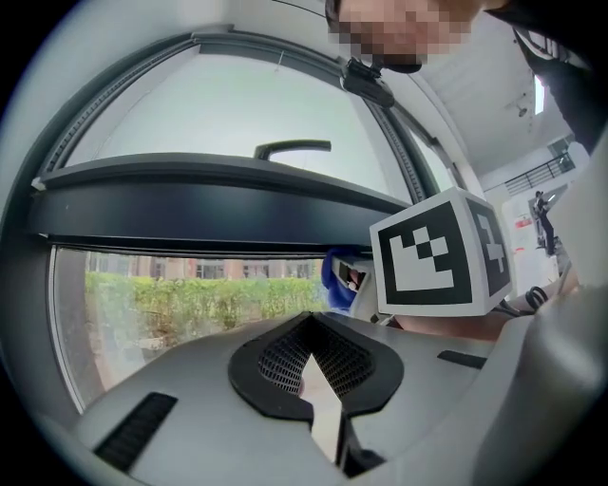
- Which is further into the scene, the spot at pixel (373, 160) or the spot at pixel (322, 316)?
- The spot at pixel (373, 160)
- Report the depth value at the spot at pixel (297, 362).
- 84 millimeters
- Would you say the spot at pixel (244, 133) lies more than 400 millimeters from where the camera is? Answer yes or no.
- No
- Please tell me the depth of the spot at pixel (216, 133) as seen from the camera.
- 190 millimeters
- Can you tell how far the spot at pixel (309, 137) is from the camera?
- 273 millimeters
- Tell me the distance from the camera to the spot at pixel (280, 107).
- 264 millimeters
